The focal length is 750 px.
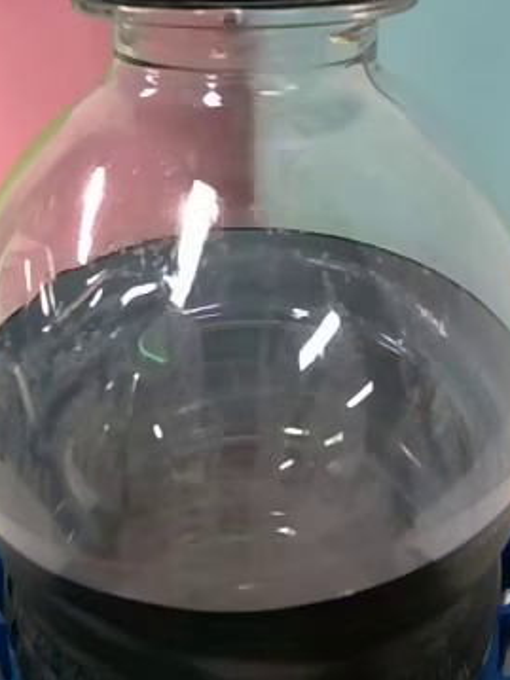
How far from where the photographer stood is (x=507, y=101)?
6.32 inches

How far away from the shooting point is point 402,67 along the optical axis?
16.2 centimetres

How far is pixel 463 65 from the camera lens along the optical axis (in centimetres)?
15.7

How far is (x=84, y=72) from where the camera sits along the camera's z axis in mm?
241

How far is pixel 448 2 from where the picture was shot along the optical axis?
5.86 inches

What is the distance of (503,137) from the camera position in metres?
0.17

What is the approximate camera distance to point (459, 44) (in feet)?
0.51
